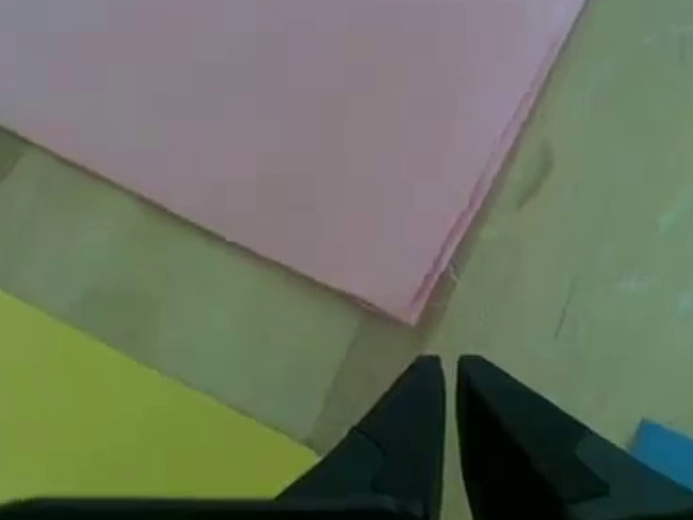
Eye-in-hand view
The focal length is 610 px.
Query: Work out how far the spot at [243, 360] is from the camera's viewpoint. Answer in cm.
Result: 13.5 cm
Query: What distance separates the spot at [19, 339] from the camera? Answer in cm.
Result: 14.2 cm
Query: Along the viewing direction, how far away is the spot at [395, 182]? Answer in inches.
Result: 5.6 in
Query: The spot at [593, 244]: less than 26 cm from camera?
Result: yep
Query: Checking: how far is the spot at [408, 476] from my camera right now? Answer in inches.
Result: 2.5 in
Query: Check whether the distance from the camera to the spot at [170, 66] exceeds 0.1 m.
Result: yep
